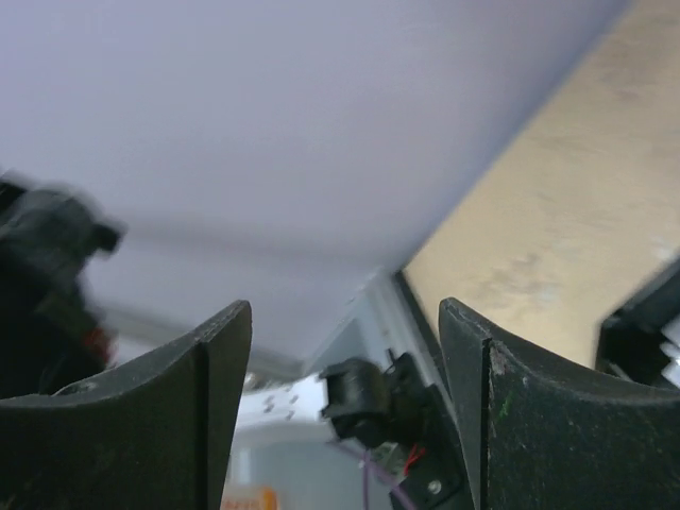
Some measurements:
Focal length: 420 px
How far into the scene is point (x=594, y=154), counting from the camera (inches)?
19.3

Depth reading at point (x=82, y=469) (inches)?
2.3

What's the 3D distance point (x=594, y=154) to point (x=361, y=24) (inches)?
12.9

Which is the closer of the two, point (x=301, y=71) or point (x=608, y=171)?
point (x=608, y=171)

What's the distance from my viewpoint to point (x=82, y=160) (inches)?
22.0

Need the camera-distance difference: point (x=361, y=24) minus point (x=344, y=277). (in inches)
-9.4

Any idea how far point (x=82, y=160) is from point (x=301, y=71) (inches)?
12.6

